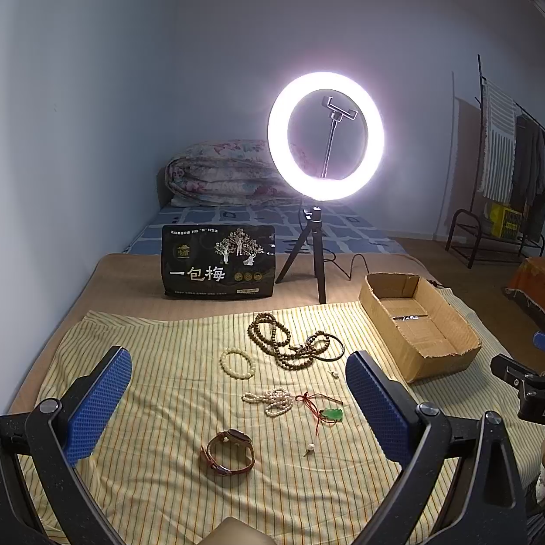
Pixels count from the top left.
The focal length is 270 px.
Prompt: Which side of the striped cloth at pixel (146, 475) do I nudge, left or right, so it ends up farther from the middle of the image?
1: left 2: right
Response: 2: right

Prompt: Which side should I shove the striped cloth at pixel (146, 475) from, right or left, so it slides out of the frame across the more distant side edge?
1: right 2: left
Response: 2: left

